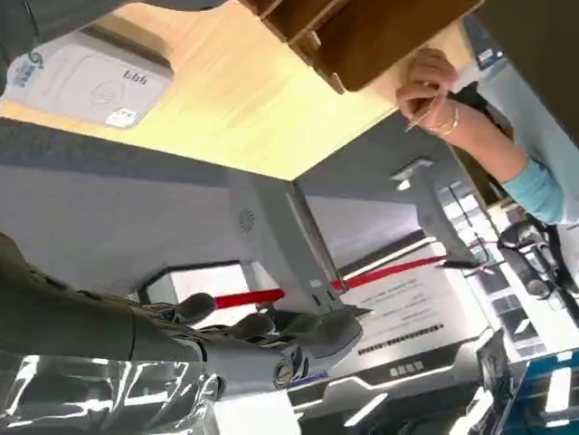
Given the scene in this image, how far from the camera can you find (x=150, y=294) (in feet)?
11.942

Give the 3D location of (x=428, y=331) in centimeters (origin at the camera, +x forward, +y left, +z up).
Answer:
(680.9, -234.0, -193.1)

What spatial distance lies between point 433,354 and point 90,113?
7306 mm

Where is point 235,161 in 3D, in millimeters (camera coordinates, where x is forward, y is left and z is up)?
(600, 84, 86)

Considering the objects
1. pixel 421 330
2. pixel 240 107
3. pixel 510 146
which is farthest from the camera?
pixel 421 330

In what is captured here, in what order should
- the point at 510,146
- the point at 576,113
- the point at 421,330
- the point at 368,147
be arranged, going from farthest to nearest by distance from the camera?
the point at 421,330 > the point at 368,147 > the point at 510,146 > the point at 576,113

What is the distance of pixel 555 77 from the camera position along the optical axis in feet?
1.014

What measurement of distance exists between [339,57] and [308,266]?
4.317 ft

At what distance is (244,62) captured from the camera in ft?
1.343

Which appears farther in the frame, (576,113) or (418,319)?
(418,319)

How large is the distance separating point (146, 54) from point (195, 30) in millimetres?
51

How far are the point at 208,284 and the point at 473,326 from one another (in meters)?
4.739

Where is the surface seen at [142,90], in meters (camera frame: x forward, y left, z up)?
(0.342, 0.132, 0.114)

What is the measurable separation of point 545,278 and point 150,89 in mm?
2114

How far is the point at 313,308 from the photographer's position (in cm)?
143.0

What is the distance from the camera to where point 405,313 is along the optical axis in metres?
6.993

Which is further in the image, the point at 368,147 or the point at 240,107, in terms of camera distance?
the point at 368,147

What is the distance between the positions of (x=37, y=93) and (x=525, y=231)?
2178mm

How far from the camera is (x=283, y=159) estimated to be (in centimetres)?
65.8

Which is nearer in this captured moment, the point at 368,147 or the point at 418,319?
the point at 368,147

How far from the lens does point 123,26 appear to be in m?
0.311

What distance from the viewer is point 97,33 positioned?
0.292 m

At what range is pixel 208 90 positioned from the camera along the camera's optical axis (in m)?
0.425
